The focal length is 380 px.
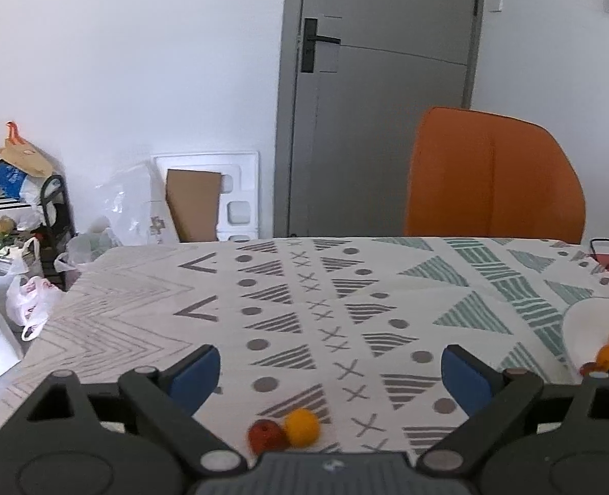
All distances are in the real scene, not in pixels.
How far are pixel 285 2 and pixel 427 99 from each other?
74.6 centimetres

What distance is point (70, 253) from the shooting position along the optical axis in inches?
52.55

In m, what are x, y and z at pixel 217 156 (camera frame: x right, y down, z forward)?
(-0.369, -0.381, 1.544)

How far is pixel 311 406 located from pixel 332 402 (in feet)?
0.051

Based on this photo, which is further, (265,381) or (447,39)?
(447,39)

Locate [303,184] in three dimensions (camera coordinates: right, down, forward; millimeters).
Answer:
(-5, -274, 1656)

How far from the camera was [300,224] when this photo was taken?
1.740 m

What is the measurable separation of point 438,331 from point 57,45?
1764mm

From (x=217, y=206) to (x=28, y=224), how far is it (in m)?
0.874

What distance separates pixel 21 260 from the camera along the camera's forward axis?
3.774ft

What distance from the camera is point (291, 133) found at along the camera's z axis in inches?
61.00

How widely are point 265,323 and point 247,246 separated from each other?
5.66 inches

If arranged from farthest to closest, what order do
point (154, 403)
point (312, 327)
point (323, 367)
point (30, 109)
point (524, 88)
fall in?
point (30, 109)
point (524, 88)
point (312, 327)
point (323, 367)
point (154, 403)

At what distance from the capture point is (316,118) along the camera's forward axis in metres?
1.530

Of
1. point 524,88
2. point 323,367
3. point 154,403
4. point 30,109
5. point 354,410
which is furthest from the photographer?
point 30,109

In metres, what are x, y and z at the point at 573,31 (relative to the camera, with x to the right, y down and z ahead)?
(0.861, -0.725, 0.858)

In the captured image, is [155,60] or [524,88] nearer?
[524,88]

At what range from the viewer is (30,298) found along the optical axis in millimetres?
1104

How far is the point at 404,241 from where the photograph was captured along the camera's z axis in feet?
1.555

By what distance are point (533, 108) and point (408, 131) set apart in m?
0.590

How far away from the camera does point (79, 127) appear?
1.397m

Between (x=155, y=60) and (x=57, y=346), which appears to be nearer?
(x=57, y=346)

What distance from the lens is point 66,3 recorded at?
3.692ft
